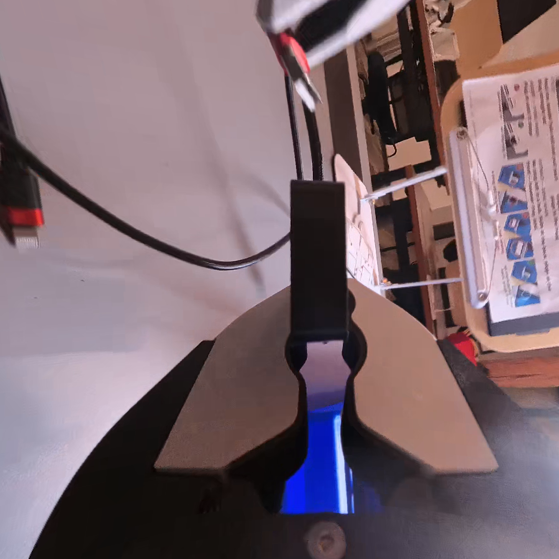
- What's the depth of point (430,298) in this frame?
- About 1554 millimetres
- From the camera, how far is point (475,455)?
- About 58 millimetres
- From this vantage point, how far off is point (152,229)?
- About 187 millimetres
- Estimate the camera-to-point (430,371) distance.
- About 78 millimetres
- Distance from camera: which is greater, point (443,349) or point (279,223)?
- Point (279,223)
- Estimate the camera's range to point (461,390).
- About 72 millimetres
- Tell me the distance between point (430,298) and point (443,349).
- About 1634 millimetres
